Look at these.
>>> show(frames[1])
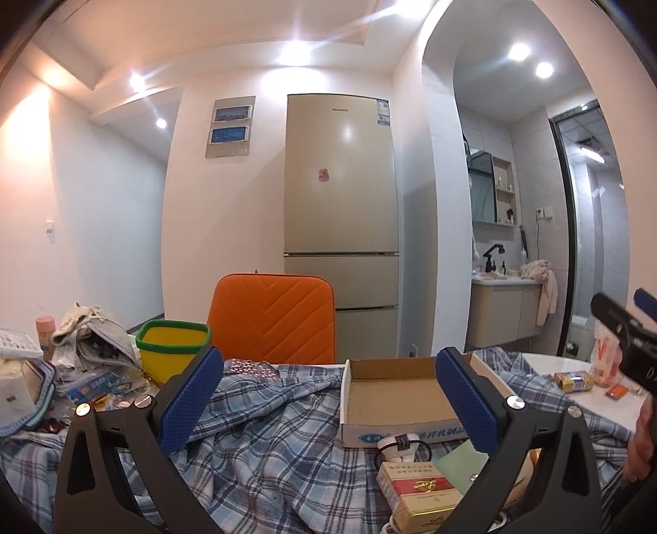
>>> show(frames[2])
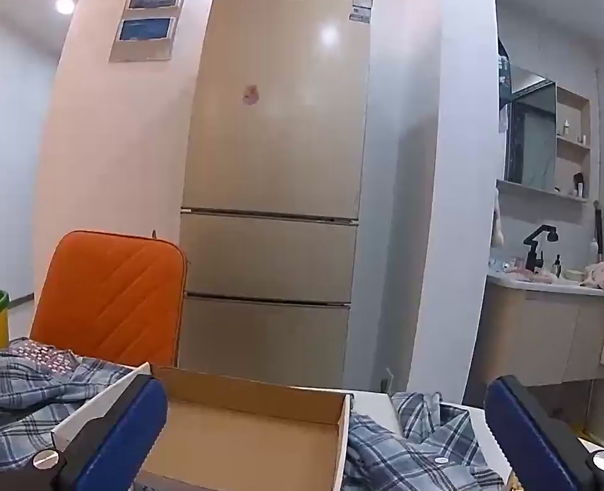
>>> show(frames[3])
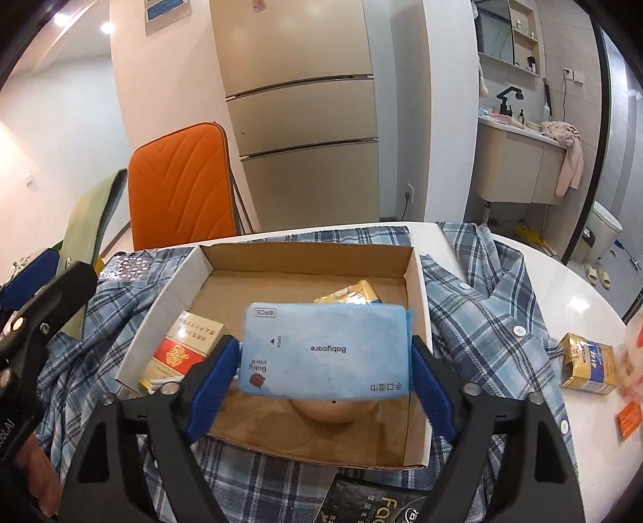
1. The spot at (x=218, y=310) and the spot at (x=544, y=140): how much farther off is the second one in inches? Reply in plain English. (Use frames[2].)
About 19.5 inches.
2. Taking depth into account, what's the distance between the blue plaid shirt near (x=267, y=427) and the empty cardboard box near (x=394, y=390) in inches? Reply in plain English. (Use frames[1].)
That's roughly 8.3 inches.
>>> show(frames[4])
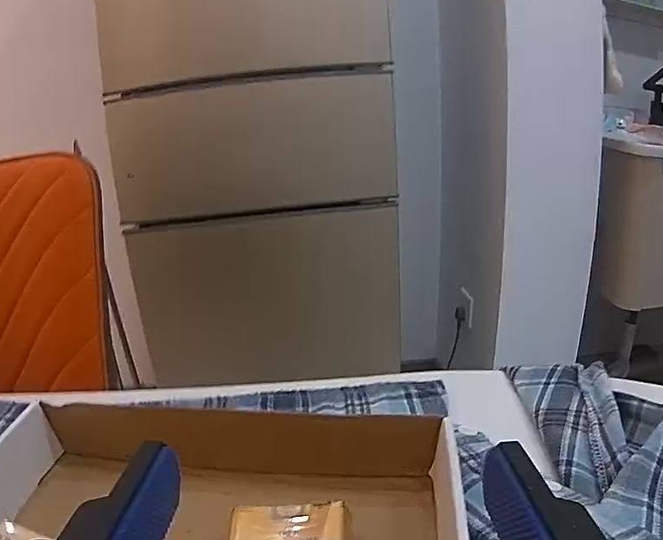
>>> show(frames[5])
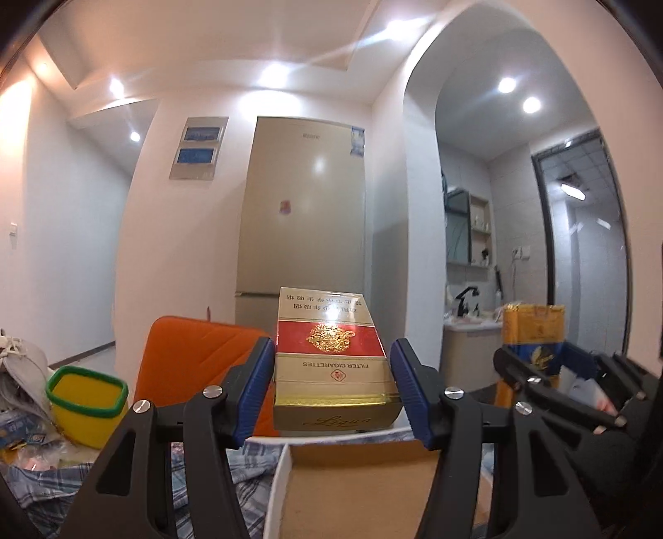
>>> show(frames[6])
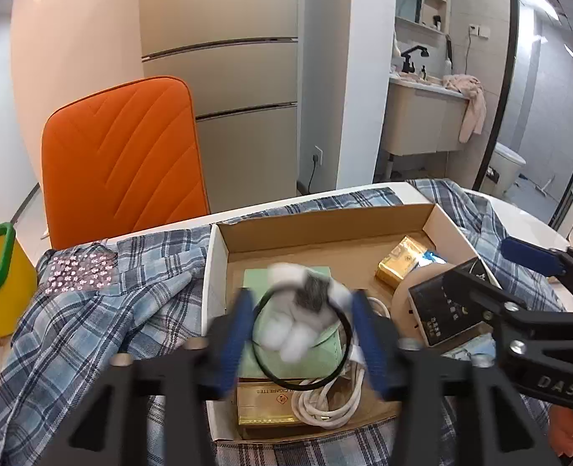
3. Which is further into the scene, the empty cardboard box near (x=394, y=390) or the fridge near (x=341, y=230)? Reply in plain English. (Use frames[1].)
The fridge, it's more distant.
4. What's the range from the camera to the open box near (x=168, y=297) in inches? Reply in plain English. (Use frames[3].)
About 8.6 inches.
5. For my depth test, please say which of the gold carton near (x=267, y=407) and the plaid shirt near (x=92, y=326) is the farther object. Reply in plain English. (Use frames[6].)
The plaid shirt, it's more distant.
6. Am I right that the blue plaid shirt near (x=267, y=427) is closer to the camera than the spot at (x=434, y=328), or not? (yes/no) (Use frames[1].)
yes
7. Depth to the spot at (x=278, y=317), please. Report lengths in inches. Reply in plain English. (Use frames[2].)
Its depth is about 43.6 inches.
